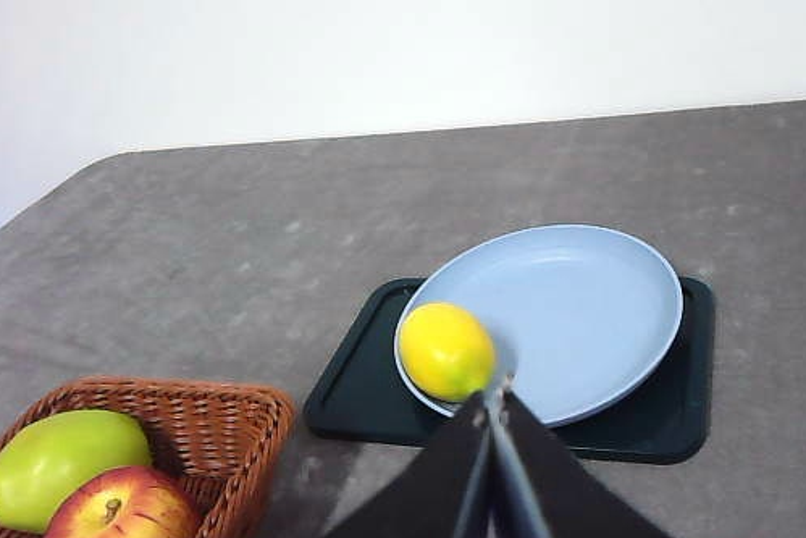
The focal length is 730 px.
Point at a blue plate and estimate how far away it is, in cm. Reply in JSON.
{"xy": [579, 302], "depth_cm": 52.7}
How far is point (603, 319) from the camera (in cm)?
50.7
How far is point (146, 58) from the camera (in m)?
0.912
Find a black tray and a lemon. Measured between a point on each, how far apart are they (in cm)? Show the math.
Black tray: pixel (359, 401), depth ≈ 50.2 cm
Lemon: pixel (444, 344), depth ≈ 45.4 cm
Difference across the image ≈ 7.6 cm
Depth difference = 50.2 - 45.4 = 4.8 cm
Distance = √(difference across the image² + depth difference²) = √(7.6² + 4.8²) = 9.0 cm
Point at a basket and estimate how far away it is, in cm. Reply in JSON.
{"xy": [215, 433], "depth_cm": 46.3}
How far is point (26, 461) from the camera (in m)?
0.412
